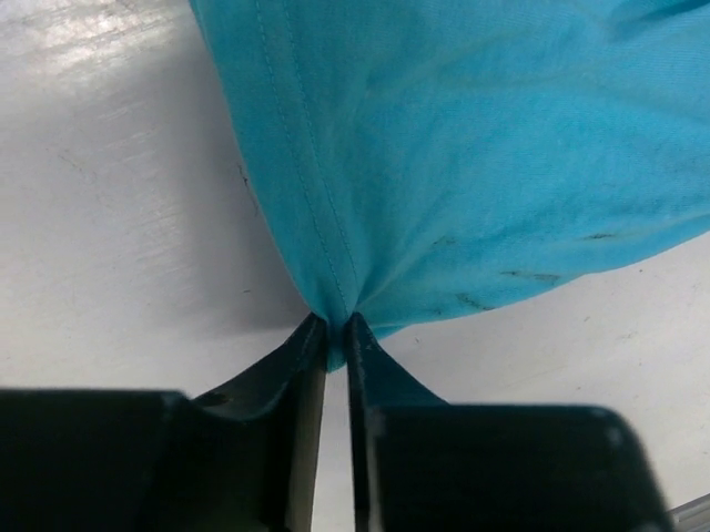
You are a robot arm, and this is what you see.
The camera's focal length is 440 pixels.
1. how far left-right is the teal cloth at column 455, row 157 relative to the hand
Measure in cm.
3.5 to the right
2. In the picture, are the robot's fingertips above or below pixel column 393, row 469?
above
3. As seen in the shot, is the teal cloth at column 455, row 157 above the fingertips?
yes
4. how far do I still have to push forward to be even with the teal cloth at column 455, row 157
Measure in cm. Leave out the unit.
2.4
